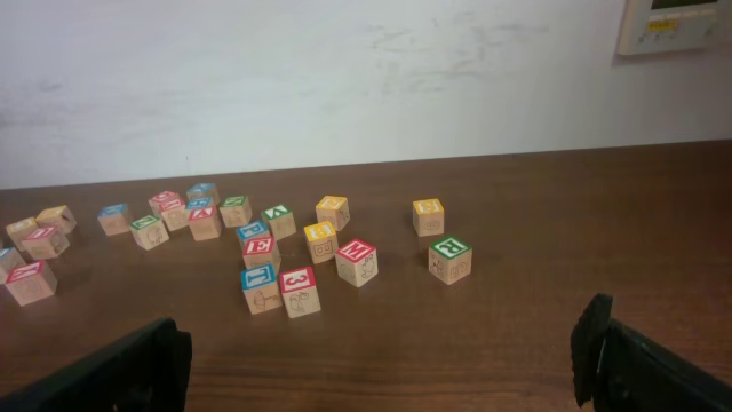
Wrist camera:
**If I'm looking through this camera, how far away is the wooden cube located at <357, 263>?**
That's 35.1 cm.

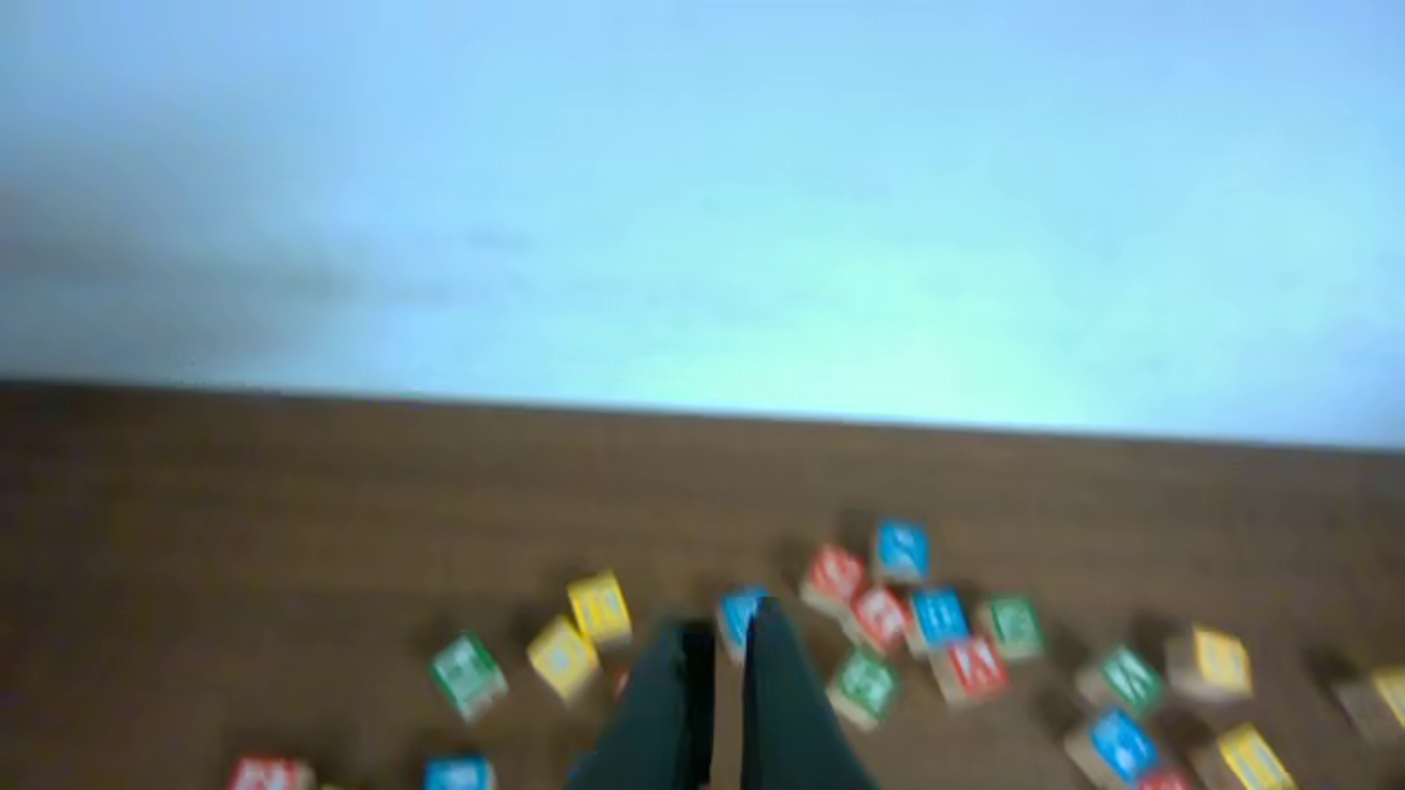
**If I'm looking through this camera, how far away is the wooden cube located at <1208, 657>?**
That's 45.4 cm.

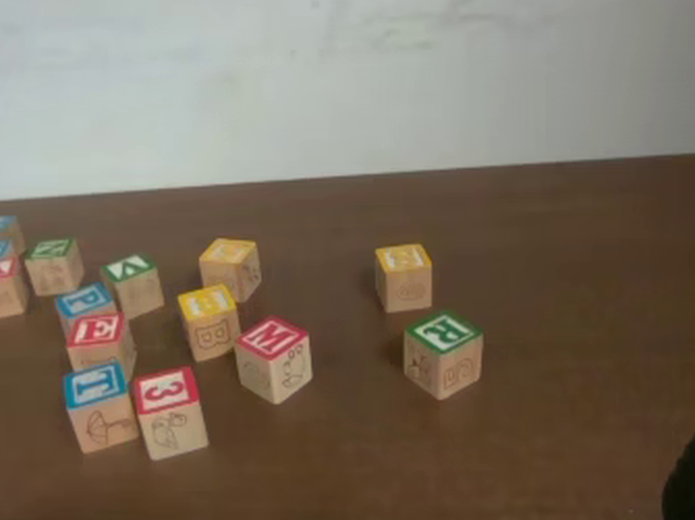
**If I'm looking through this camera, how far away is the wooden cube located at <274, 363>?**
That's 35.2 cm.

